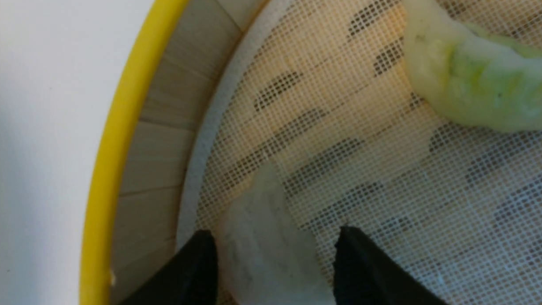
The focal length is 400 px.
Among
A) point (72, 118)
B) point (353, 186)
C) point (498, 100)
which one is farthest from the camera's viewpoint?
point (72, 118)

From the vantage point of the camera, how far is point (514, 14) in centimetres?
10.8

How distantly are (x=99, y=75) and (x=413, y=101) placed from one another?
0.117 metres

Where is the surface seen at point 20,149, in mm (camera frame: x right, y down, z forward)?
(-101, -1, 162)

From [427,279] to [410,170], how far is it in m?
0.031

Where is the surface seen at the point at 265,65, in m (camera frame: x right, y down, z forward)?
(-0.002, -0.026, 0.121)

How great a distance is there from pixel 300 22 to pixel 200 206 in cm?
6.4

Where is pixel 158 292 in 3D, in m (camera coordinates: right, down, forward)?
(-0.023, 0.028, 0.080)

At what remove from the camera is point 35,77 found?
161mm

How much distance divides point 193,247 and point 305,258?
0.035 metres

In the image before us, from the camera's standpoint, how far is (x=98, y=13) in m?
0.156

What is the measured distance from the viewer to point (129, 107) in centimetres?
8.7

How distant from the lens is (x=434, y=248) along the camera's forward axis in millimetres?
111

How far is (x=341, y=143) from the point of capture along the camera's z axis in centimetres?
11.5

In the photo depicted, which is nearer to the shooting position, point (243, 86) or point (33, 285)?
point (243, 86)

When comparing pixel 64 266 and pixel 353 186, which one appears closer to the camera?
pixel 353 186

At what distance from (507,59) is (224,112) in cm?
7.6

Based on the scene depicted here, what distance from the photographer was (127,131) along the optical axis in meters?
0.087

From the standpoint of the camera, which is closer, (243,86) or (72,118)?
(243,86)

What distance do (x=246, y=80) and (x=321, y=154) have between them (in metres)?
0.032

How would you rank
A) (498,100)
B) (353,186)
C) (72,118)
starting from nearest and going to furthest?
(498,100) → (353,186) → (72,118)

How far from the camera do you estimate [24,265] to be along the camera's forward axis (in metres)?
0.163

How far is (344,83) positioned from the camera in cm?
11.6
